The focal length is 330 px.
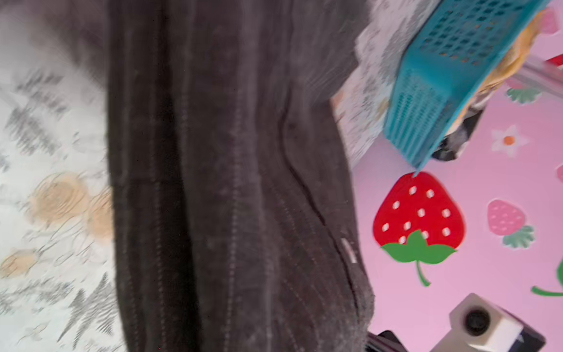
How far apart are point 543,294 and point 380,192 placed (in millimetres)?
325

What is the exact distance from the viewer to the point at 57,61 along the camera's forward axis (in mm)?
112

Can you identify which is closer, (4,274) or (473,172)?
(4,274)

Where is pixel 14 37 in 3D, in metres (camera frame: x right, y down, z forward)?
(-0.088, -0.043, 0.096)

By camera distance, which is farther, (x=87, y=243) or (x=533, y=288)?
(x=533, y=288)

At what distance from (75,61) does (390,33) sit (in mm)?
384

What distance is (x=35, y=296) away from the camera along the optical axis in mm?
158

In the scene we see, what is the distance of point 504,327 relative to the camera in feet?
0.824

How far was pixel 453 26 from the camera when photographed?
50.7cm

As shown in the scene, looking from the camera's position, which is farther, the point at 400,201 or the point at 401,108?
the point at 400,201

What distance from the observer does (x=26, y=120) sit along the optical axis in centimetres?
11.1

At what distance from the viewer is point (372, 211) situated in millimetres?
788

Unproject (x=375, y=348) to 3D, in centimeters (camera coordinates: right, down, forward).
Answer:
(7.0, 12.5, 26.0)

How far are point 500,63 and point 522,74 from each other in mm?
352

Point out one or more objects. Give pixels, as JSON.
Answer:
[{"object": "cloth", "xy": [230, 208]}]

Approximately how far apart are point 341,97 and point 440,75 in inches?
6.32

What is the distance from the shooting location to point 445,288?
0.729 metres

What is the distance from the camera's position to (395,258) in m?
0.758
